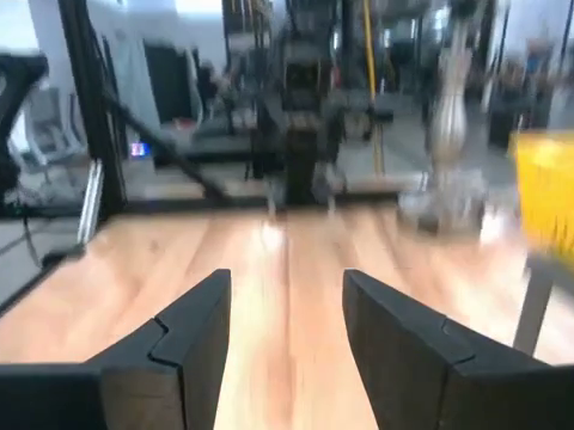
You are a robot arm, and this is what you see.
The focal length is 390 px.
1. how do i move the hand so it points straight at the small yellow basket at (x=566, y=167), left/right and up/down
Round it. Spell it out.
Right by fourteen centimetres, up by one centimetre.
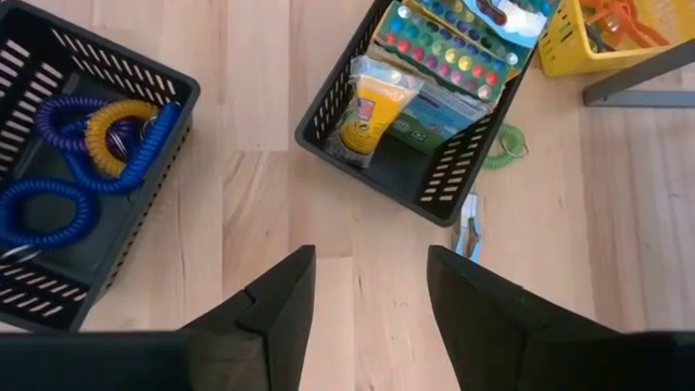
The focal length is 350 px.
2. how do i move the hand so it points straight at the black basket at (x=59, y=60), left/right and up/down
Round it. Spell it out.
Left by nineteen centimetres, up by six centimetres.
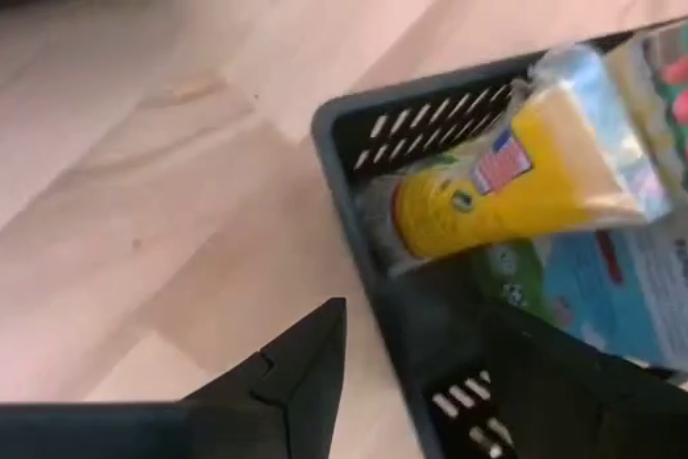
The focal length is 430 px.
3. how do i move the hand so it points straight at the black basket at (x=382, y=127), left/right and up/down
Round it. Spell it out.
Left by one centimetre, up by four centimetres.
